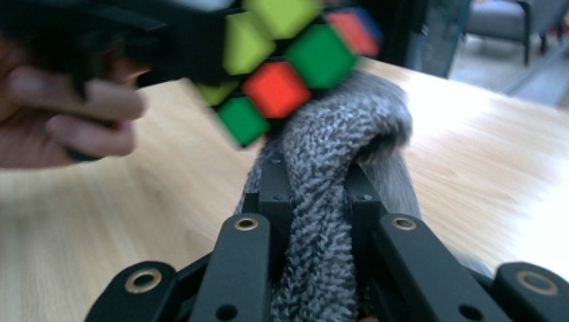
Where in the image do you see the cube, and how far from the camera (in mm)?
[289, 54], 90 mm

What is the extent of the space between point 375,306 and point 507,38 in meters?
3.171

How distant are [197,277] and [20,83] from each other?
0.132 metres

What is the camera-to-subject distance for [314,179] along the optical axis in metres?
0.080

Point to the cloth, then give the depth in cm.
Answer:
(329, 181), 7.9 cm

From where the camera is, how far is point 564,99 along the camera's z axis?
1.192 meters

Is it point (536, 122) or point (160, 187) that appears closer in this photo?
point (160, 187)

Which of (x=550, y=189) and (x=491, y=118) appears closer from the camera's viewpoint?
(x=550, y=189)

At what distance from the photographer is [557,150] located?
0.304 meters

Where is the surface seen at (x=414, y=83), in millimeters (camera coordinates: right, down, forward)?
(207, -123, 462)

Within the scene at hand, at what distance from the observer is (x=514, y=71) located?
236.9 cm

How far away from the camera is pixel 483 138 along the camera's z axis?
324mm

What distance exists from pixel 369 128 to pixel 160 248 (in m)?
0.182

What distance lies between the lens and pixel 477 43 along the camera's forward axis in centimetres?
309.9

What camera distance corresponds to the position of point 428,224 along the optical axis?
0.223 metres

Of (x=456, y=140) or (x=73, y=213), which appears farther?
(x=456, y=140)

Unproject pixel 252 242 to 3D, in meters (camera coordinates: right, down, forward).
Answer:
(-0.007, 0.018, 0.064)

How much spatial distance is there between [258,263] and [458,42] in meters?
1.964

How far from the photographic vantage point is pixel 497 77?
2.254 metres
